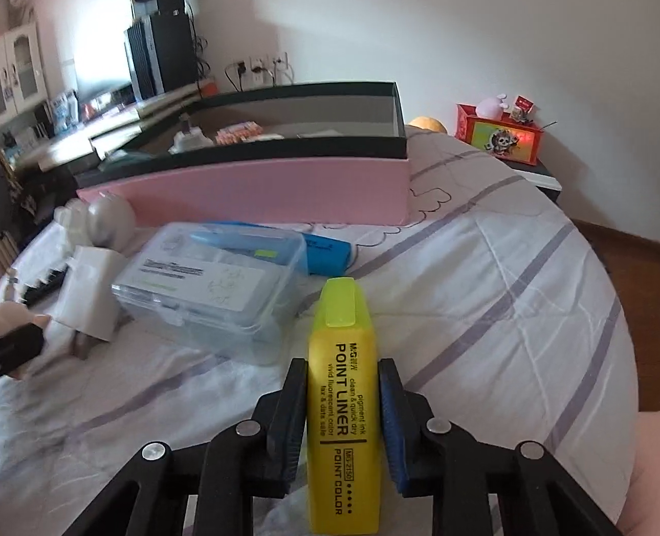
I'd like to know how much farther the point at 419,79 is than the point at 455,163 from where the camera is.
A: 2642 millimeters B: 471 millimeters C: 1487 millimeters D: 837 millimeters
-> D
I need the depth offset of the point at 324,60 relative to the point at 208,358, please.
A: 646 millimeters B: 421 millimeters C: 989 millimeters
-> C
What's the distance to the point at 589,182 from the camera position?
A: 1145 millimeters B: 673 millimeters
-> A
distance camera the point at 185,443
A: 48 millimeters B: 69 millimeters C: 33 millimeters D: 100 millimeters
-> D
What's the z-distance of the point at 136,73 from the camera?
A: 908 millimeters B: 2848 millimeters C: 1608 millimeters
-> A
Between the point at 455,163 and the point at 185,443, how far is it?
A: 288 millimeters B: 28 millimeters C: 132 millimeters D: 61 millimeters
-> A
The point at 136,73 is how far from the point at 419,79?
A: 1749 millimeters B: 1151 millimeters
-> B
